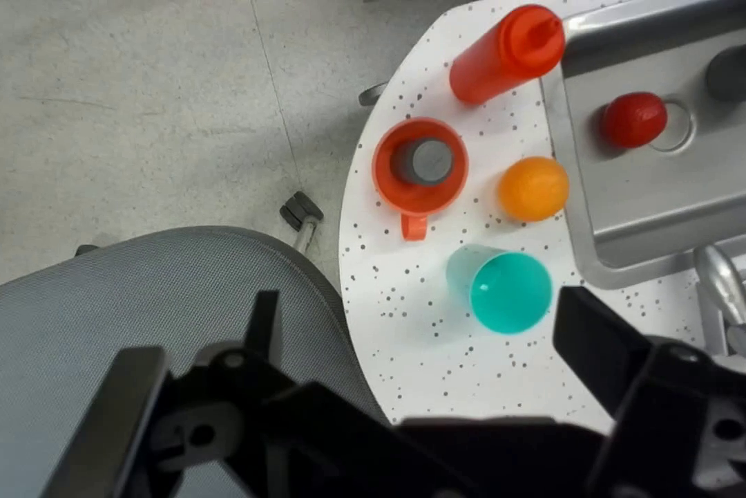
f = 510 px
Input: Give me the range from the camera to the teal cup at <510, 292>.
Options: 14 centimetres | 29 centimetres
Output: 29 centimetres
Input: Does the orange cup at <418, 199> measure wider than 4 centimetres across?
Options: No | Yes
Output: Yes
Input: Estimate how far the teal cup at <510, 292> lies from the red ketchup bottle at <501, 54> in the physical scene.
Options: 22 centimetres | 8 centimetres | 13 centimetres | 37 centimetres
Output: 13 centimetres
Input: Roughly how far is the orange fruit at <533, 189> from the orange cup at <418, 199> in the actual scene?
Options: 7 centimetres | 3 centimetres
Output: 7 centimetres
